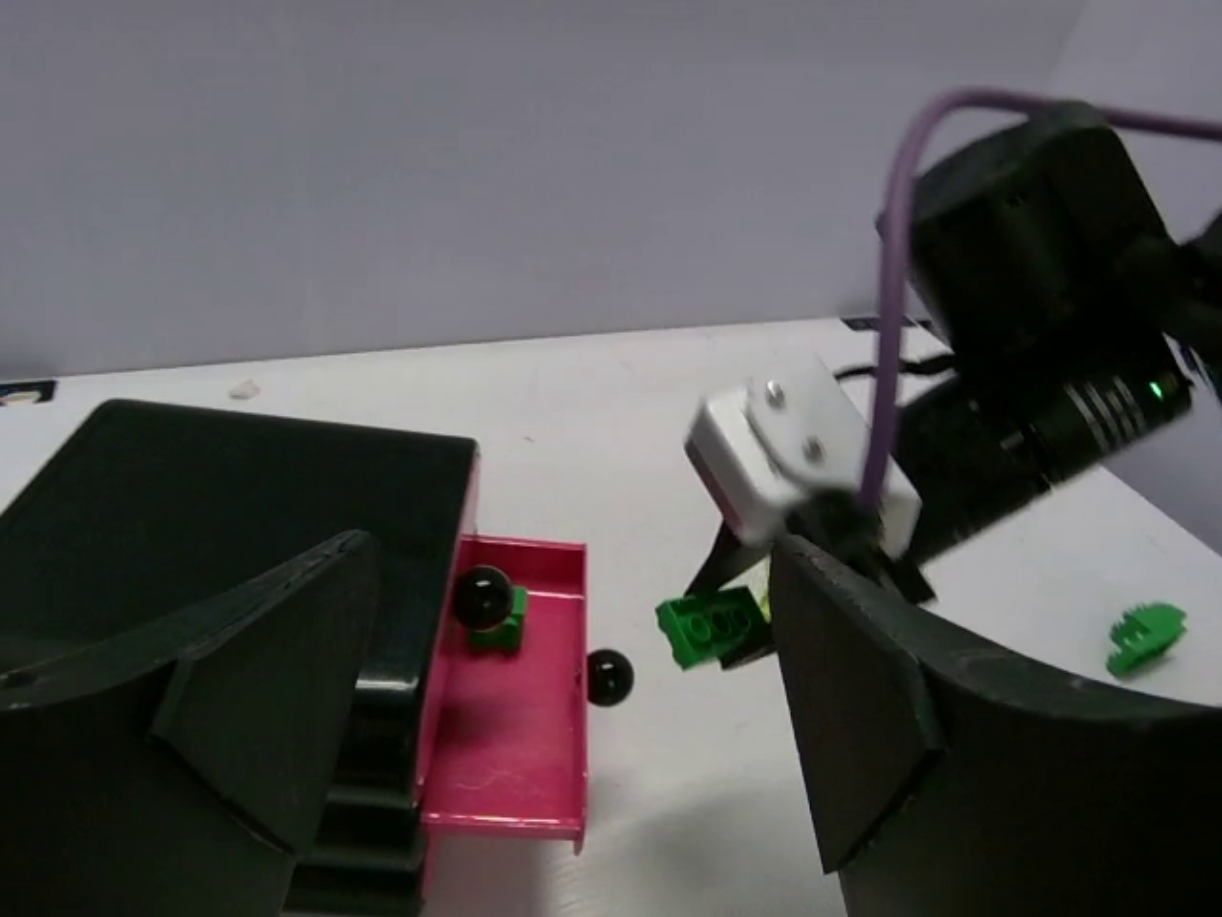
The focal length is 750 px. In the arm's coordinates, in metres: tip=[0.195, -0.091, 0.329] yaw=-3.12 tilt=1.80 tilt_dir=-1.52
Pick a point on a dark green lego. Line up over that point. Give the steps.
Dark green lego: at (707, 629)
Spot straight below the gripper: below the image
Error right in the image ≈ 0.080 m
Error up in the image ≈ 0.117 m
Image right, in the arm's axes = (cos(yaw), sin(yaw)) = (cos(-3.12), sin(-3.12)) = (-1.000, -0.022)
Image up, in the arm's axes = (-sin(yaw), cos(yaw)) = (0.022, -1.000)
Move = error right × image right + error up × image up = 0.080 × (-1.000, -0.022) + 0.117 × (0.022, -1.000) = (-0.077, -0.119) m
Goal = tip + move = (0.195, -0.091) + (-0.077, -0.119) = (0.118, -0.210) m
Distance to move = √((-0.077)² + (-0.119)²) = 0.142 m
Already lined up (within 0.02 m)? 0.142 ≥ 0.02, so no
